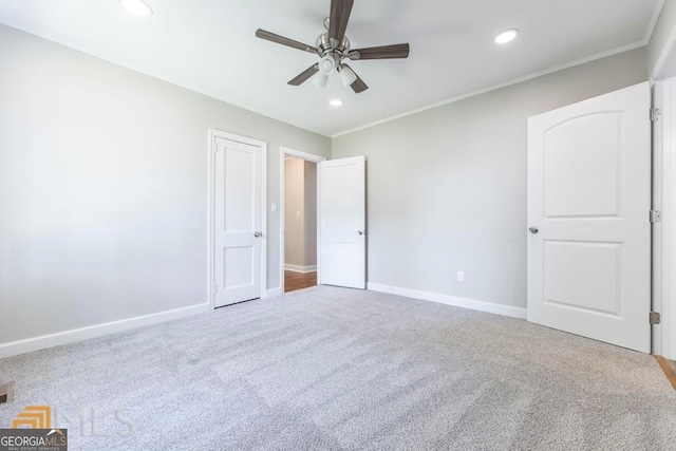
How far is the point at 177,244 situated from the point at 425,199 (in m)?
2.97

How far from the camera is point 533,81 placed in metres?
2.74

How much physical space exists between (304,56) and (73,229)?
247 centimetres

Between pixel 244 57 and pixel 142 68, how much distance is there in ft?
3.47

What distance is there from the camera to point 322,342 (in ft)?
7.43

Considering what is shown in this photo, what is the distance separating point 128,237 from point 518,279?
3.89 meters

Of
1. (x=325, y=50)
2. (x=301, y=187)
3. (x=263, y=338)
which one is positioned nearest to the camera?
(x=325, y=50)

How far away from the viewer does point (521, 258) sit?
9.24 feet

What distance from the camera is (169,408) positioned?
1.45m

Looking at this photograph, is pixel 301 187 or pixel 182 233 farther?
pixel 301 187

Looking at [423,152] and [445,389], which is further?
[423,152]

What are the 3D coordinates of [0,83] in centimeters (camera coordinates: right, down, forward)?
(-249, -104, 201)

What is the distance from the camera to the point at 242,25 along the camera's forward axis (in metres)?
2.06

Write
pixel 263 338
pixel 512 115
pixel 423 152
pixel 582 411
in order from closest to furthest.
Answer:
pixel 582 411
pixel 263 338
pixel 512 115
pixel 423 152

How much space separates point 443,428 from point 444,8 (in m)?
2.57

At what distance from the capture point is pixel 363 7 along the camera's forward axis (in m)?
1.88

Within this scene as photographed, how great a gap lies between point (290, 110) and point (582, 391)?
149 inches

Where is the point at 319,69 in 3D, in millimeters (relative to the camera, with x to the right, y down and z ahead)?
(-138, -1170, 2041)

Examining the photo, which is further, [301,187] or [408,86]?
[301,187]

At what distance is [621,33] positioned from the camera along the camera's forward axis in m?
2.13

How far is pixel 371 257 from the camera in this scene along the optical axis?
4148mm

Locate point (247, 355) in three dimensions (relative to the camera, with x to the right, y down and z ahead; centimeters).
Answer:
(-68, 98, 205)

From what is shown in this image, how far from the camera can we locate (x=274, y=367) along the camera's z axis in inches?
74.1
